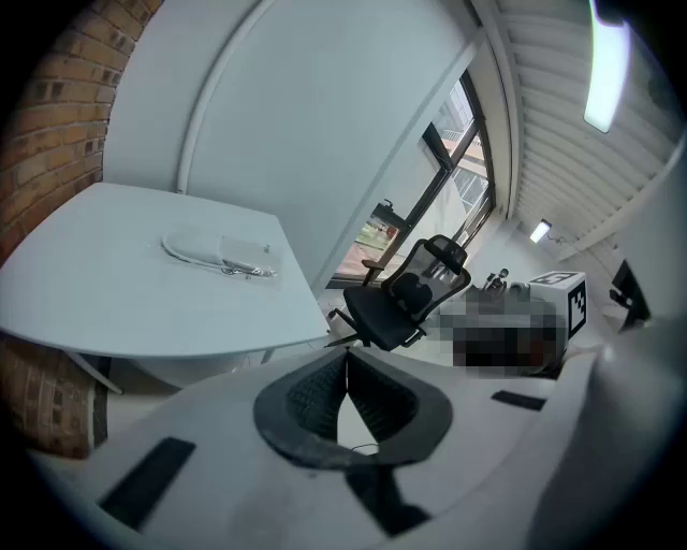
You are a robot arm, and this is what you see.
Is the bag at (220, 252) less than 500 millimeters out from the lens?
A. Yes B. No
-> A
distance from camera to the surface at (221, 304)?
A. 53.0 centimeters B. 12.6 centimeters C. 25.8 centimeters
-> C
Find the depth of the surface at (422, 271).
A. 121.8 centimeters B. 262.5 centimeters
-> A
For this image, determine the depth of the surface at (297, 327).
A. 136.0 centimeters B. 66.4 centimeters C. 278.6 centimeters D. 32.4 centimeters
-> D
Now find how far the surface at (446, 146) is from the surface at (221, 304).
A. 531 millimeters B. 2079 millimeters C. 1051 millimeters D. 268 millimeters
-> B
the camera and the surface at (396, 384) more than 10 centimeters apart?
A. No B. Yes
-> A
